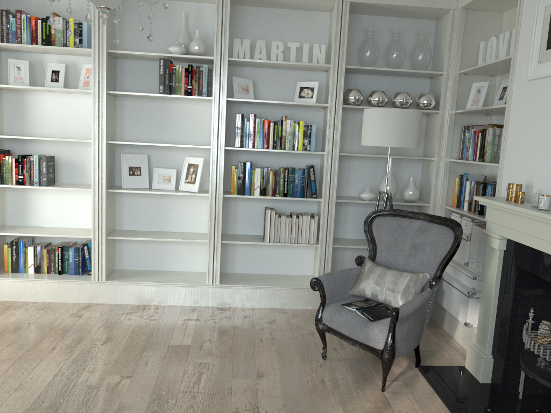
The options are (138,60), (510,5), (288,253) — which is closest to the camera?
(510,5)

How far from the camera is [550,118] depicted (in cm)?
272

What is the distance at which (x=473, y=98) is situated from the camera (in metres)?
3.90

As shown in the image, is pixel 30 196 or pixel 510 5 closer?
pixel 510 5

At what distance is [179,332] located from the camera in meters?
3.60

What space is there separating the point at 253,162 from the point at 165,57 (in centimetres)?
118

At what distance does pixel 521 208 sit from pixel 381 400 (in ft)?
4.40

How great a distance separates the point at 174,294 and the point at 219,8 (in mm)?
2419

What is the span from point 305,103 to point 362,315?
6.25ft

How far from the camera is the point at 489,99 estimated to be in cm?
407

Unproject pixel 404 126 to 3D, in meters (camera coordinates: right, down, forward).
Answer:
(0.92, -0.57, 3.38)

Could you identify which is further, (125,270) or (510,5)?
(125,270)

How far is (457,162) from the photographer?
4.12 metres

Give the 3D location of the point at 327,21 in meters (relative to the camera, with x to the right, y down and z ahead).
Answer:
(0.47, -1.66, 4.28)

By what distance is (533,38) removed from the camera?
2.87 meters

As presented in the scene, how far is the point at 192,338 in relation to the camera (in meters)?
3.50

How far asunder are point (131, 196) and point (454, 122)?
9.63 ft

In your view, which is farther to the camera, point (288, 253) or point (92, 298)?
point (288, 253)

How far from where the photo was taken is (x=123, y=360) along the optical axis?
311 cm

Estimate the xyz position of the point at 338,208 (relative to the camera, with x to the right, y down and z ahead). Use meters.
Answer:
(0.60, 0.02, 4.53)

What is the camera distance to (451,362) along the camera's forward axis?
3342 mm

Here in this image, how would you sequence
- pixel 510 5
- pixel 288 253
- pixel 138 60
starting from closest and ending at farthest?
pixel 510 5
pixel 138 60
pixel 288 253

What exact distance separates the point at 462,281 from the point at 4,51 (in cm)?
427
